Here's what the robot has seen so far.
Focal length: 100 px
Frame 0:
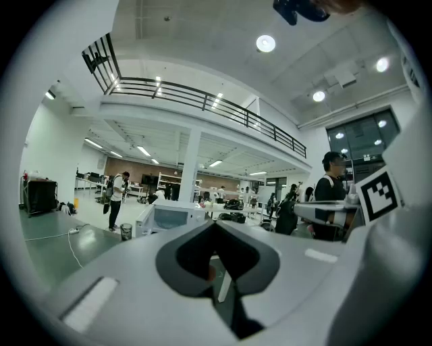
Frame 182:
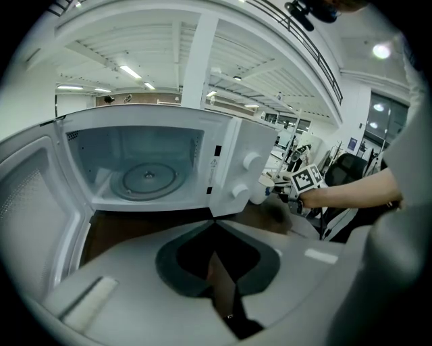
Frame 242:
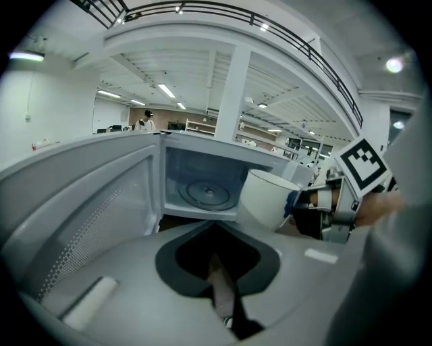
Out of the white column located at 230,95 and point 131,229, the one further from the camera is the white column located at 230,95.
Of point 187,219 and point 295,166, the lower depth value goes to point 295,166.
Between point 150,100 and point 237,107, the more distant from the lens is point 150,100.
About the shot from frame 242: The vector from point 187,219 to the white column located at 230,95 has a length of 1.3 metres.
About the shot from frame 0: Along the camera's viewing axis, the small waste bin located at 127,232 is 1.3 metres out.
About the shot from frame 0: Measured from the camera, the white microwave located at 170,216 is 0.8 metres away.
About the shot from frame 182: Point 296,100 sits 2.6 metres from the camera.
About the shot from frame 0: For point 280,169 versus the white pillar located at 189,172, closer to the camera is the white pillar located at 189,172.
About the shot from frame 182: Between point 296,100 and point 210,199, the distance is 4.6 metres.
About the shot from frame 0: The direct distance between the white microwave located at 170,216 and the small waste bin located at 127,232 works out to 1.4 metres.
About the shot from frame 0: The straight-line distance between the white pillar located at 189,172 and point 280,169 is 5.0 metres.
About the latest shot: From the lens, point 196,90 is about 3.0 metres away.
